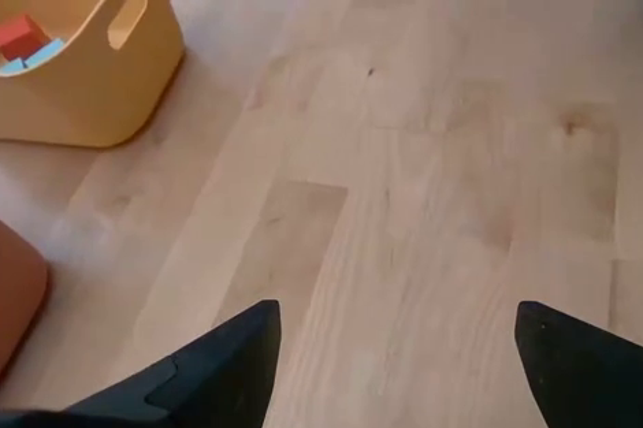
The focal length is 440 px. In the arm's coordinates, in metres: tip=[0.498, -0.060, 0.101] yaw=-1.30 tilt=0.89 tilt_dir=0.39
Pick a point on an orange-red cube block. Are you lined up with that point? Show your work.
Orange-red cube block: at (19, 36)
Going straight down, the gripper lands at: (414, 407)
Gap right in the image ≈ -0.286 m
Gap up in the image ≈ 0.278 m
Image right, in the arm's axes = (cos(yaw), sin(yaw)) = (cos(-1.30), sin(-1.30)) = (0.267, -0.964)
Image up, in the arm's axes = (-sin(yaw), cos(yaw)) = (0.964, 0.267)
Move = gap right × image right + gap up × image up = -0.286 × (0.267, -0.964) + 0.278 × (0.964, 0.267) = (0.192, 0.350) m
Target = tip + move = (0.498, -0.060) + (0.192, 0.350) = (0.690, 0.290) m
Length of the move = √(0.192² + 0.350²) = 0.399 m
Lined up (within 0.02 m)? 0.399 ≥ 0.02, so no
